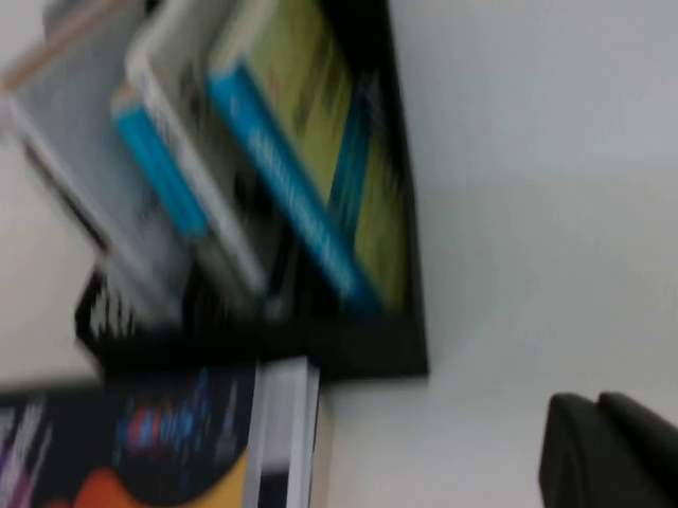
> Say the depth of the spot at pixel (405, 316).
42.4 cm.
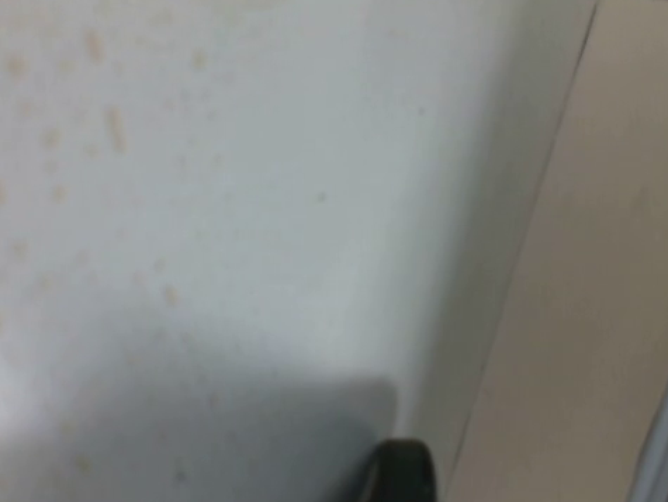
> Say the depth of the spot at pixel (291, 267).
8.4 cm.
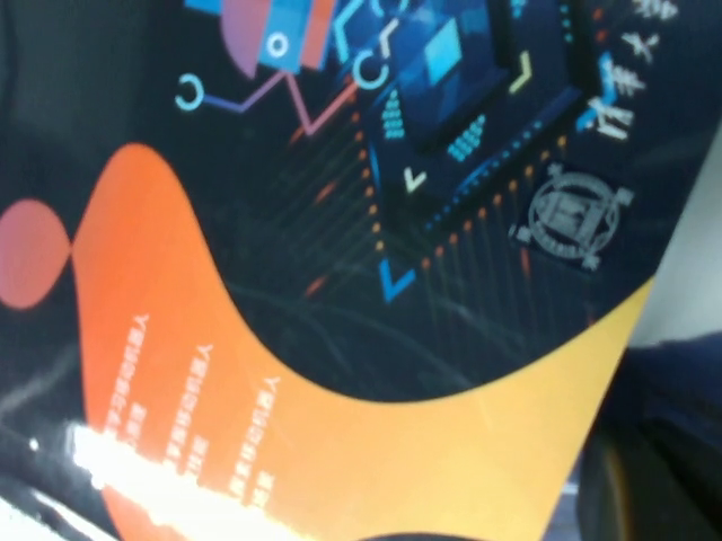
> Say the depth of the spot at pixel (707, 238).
11.7 cm.
